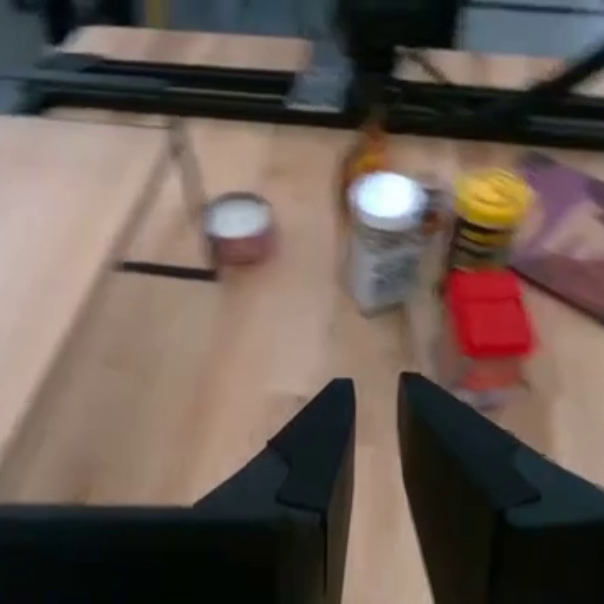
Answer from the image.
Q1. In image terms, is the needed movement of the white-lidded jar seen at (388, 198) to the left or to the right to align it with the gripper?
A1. left

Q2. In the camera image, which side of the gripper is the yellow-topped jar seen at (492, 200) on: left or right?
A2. right

